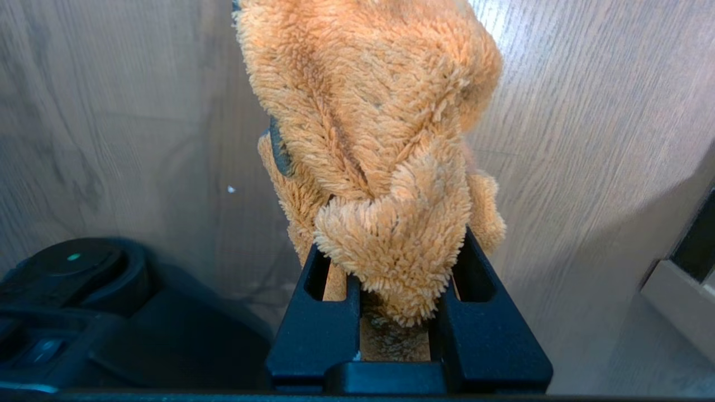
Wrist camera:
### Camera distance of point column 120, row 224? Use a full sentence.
Point column 120, row 224 appears at a camera distance of 44.0 centimeters.

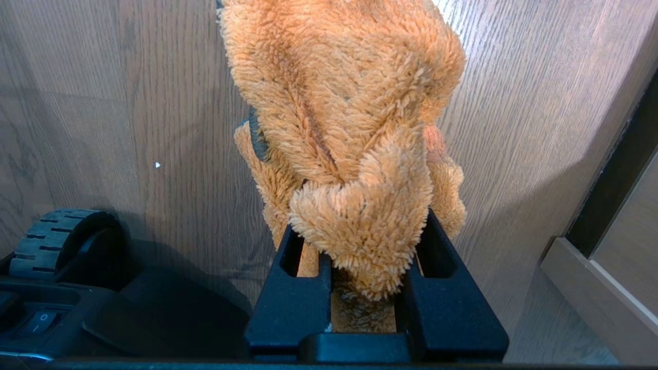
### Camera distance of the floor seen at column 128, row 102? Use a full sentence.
The floor seen at column 128, row 102 appears at a camera distance of 37.2 centimeters.

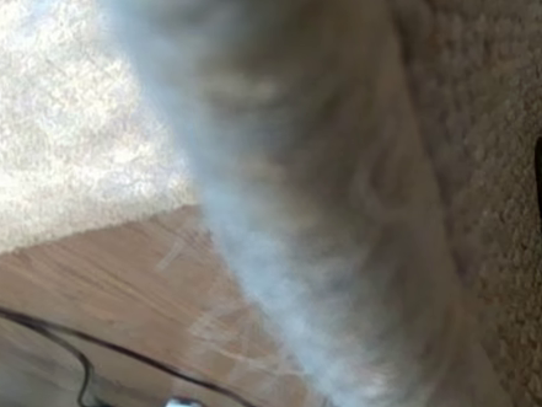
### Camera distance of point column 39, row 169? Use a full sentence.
Point column 39, row 169 appears at a camera distance of 52.9 centimeters.

